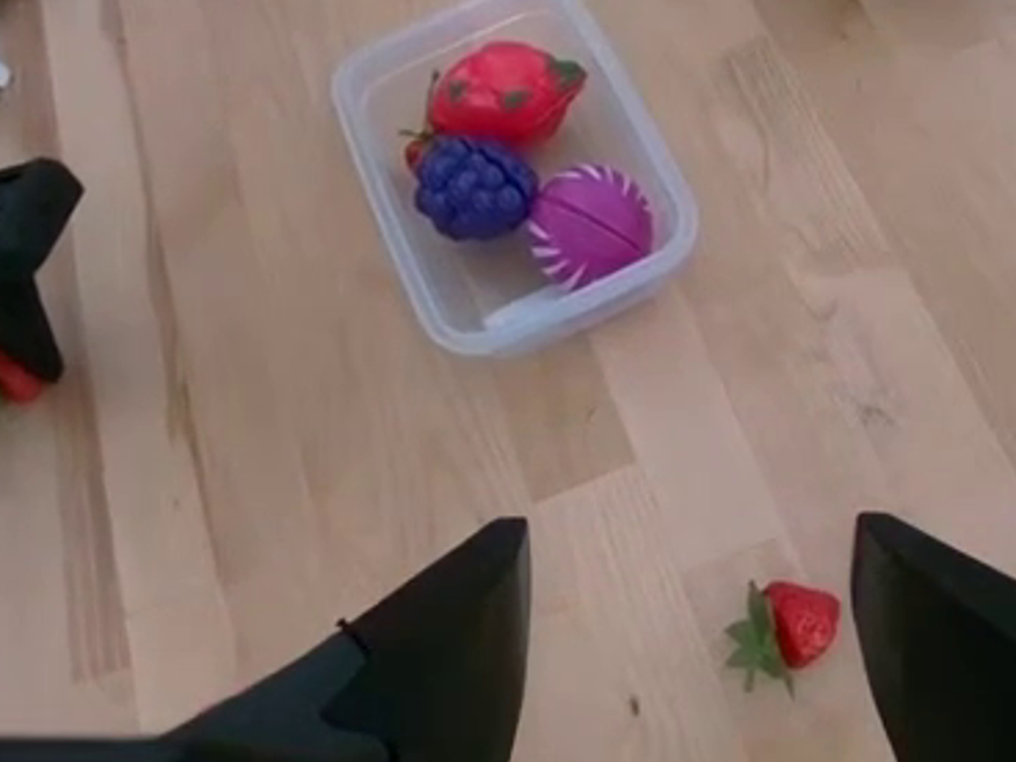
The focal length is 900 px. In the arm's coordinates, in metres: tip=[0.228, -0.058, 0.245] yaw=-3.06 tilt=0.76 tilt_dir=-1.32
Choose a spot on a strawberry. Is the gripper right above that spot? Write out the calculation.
Strawberry: pixel (785, 630)
Where the gripper would land: (738, 695)
Offset right in the image ≈ 0.019 m
Offset up in the image ≈ 0.021 m
Image right, in the arm's axes = (cos(yaw), sin(yaw)) = (cos(-3.06), sin(-3.06)) = (-0.997, -0.082)
Image up, in the arm's axes = (-sin(yaw), cos(yaw)) = (0.082, -0.997)
Move = offset right × image right + offset up × image up = 0.019 × (-0.997, -0.082) + 0.021 × (0.082, -0.997) = (-0.017, -0.022) m
New position = tip + move = (0.228, -0.058) + (-0.017, -0.022) = (0.211, -0.080) m
Distance to move = √((-0.017)² + (-0.022)²) = 0.028 m
Lined up (within 0.02 m)? 0.028 ≥ 0.02, so no
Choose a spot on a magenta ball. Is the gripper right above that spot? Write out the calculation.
Magenta ball: pixel (589, 225)
Where the gripper would land: (738, 695)
Offset right in the image ≈ -0.050 m
Offset up in the image ≈ 0.184 m
Image right, in the arm's axes = (cos(yaw), sin(yaw)) = (cos(-3.06), sin(-3.06)) = (-0.997, -0.082)
Image up, in the arm's axes = (-sin(yaw), cos(yaw)) = (0.082, -0.997)
Move = offset right × image right + offset up × image up = -0.050 × (-0.997, -0.082) + 0.184 × (0.082, -0.997) = (0.065, -0.179) m
New position = tip + move = (0.228, -0.058) + (0.065, -0.179) = (0.293, -0.237) m
Distance to move = √(0.065² + (-0.179)²) = 0.190 m
Lined up (within 0.02 m)? 0.190 ≥ 0.02, so no
